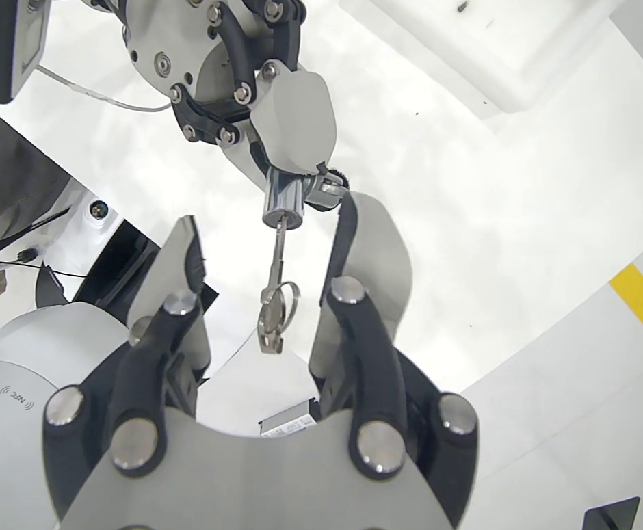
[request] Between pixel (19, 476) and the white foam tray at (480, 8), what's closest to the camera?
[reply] pixel (19, 476)
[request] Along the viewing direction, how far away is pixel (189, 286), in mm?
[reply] 97 millimetres
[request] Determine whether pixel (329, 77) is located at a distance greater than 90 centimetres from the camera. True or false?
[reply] false
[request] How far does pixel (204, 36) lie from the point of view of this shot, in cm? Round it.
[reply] 13 centimetres
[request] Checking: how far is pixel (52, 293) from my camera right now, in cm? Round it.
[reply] 80 centimetres
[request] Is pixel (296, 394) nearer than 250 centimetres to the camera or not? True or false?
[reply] true
